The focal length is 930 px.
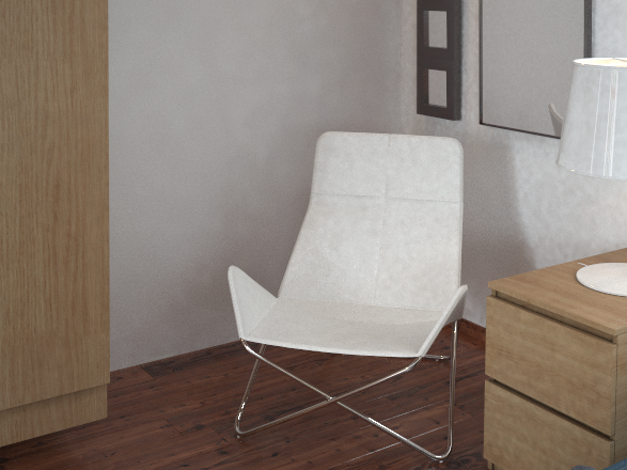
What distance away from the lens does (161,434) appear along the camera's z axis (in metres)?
2.90

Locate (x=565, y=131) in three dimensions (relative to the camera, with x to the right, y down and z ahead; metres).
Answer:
(0.66, -0.26, 2.40)

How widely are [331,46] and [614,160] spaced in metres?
1.52

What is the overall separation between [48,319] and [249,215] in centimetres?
108

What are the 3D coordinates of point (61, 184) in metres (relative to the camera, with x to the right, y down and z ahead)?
(-0.64, -0.14, 2.48)

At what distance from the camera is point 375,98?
368 centimetres

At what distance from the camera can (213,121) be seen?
3322 mm

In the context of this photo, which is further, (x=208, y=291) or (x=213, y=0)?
(x=208, y=291)

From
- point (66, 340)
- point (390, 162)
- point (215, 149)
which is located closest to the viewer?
point (66, 340)

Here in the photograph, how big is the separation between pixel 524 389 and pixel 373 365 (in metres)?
0.94

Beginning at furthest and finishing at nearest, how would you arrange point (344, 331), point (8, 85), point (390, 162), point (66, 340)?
point (390, 162) > point (344, 331) > point (66, 340) > point (8, 85)

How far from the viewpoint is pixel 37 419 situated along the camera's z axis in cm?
263

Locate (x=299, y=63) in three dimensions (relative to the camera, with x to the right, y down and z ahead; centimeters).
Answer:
(-6, -63, 346)

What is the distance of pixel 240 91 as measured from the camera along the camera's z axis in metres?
3.35

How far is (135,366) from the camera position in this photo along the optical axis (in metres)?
3.38

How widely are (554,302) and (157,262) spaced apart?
1.50 meters

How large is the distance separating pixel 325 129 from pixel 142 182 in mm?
738

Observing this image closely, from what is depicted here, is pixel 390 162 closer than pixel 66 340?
No

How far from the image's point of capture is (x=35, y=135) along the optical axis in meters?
2.41

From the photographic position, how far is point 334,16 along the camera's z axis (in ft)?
11.4

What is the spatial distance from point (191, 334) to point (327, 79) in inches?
40.9

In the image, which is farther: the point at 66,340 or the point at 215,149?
the point at 215,149

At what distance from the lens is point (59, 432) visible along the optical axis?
294 centimetres
